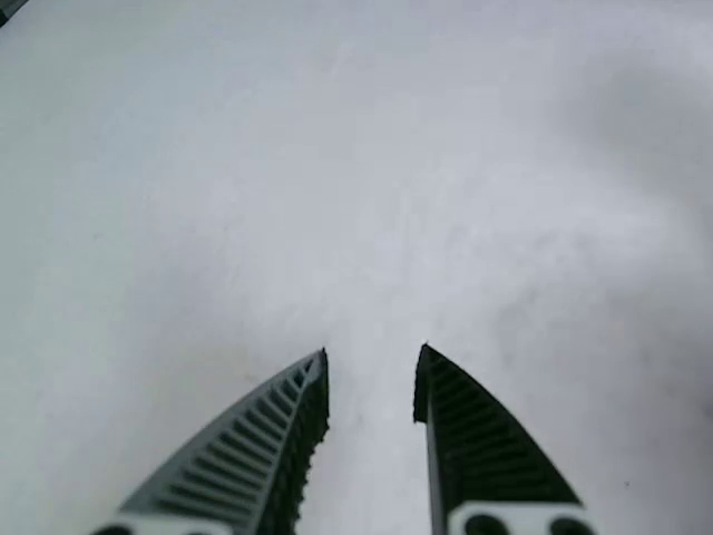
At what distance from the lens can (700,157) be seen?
22.1 cm

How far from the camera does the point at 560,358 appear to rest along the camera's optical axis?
0.19 meters

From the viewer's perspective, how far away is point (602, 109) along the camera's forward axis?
0.781 feet

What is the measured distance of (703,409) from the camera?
0.570ft

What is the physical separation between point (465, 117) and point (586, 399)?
0.14 m

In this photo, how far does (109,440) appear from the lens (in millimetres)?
189

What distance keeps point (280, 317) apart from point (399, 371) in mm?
52

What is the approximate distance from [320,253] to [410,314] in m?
0.05

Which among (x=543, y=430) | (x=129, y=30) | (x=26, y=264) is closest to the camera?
(x=543, y=430)

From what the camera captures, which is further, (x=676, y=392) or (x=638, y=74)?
(x=638, y=74)

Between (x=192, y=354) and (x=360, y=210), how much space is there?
0.09 m

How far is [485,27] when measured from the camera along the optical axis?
27.2 cm

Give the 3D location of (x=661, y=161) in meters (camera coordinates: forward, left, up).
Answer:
(0.222, -0.138, 0.044)

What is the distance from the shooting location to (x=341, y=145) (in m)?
0.24

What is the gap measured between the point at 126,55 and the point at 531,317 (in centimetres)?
25.8

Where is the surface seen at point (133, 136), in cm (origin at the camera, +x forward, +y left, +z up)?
(26.1, 10.9, 6.4)

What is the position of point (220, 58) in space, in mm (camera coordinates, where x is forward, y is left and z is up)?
(282, 70, 113)

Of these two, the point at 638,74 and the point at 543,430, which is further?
the point at 638,74

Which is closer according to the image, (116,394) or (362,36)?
(116,394)

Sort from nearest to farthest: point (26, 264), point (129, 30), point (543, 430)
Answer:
point (543, 430)
point (26, 264)
point (129, 30)

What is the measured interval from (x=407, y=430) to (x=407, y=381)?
17 mm

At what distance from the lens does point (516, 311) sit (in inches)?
7.73

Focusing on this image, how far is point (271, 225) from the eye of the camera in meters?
0.23
